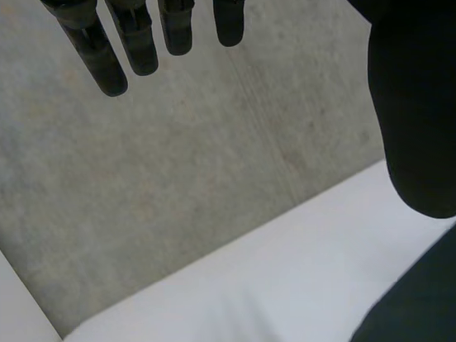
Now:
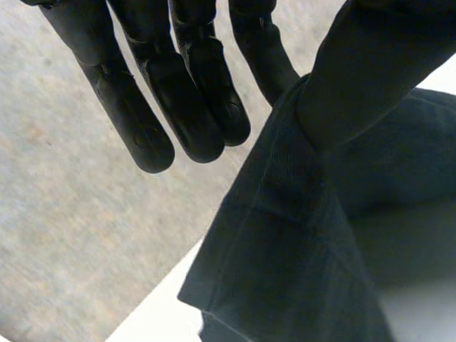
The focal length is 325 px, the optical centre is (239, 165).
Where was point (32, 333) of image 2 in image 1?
[40, 277]
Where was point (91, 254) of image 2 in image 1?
[120, 219]
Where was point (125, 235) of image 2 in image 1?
[158, 211]
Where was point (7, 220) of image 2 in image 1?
[53, 158]
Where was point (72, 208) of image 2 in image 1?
[117, 167]
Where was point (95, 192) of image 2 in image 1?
[144, 158]
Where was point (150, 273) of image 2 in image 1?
[170, 257]
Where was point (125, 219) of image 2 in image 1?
[164, 195]
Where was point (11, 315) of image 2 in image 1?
[28, 252]
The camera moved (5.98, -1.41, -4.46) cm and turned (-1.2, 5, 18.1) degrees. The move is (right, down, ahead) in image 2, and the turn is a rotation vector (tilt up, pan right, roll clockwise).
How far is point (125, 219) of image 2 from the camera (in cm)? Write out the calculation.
Match in image 1: (164, 195)
Lens distortion: small
Corrected for the turn = (164, 195) rotated by (1.2, -5, -18.1) degrees = (147, 216)
Parallax in x = 147 - 125 = 22 px
Pixels from centre = 147 - 239 = -92 px
Depth = (focal length * move right - pixels from centre * move ahead) / parallax = (325 * 5.98 - (-92) * (-4.46)) / 22 = (1943.5 - 410.32) / 22 = 1533.18 / 22 = 69.7 cm
